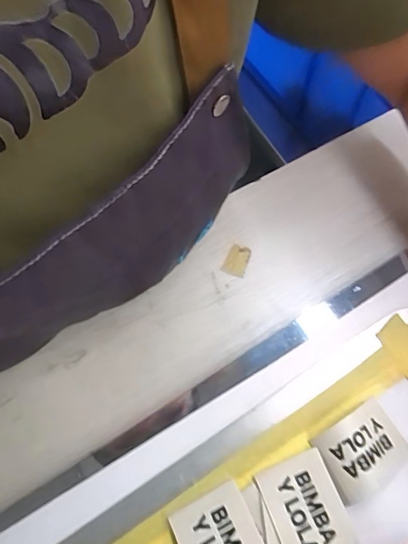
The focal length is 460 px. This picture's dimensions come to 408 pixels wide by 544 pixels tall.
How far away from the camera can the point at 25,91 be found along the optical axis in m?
0.18

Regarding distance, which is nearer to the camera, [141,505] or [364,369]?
[141,505]

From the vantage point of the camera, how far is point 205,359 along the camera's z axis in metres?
0.32

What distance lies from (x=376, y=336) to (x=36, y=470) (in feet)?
0.75

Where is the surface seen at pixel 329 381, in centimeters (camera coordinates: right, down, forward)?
(8.1, 7.0, 29.2)

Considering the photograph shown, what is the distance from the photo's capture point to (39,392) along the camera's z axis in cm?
30.2

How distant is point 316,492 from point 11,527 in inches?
6.69

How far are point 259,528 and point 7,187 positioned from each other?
0.710 feet

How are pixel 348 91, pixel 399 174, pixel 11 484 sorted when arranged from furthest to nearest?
pixel 348 91 > pixel 399 174 > pixel 11 484

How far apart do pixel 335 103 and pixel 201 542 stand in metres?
0.55

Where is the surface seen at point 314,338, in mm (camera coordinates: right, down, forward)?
(75, 45, 307)

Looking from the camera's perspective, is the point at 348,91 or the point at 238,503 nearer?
the point at 238,503

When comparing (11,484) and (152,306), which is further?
(152,306)

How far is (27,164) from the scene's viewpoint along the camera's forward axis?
20.1cm

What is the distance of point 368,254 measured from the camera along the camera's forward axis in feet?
1.12

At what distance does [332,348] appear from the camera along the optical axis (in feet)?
1.00

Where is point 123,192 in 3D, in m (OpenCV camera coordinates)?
(-0.034, -0.034, 0.199)

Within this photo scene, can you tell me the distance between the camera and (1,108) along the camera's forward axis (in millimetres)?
181

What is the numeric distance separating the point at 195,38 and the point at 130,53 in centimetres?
3.6

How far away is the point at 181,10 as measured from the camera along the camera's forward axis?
20.0cm

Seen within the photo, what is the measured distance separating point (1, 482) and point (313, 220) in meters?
0.28

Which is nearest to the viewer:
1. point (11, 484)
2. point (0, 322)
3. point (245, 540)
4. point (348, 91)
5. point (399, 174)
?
point (0, 322)

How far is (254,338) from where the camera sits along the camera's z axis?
31.9 centimetres
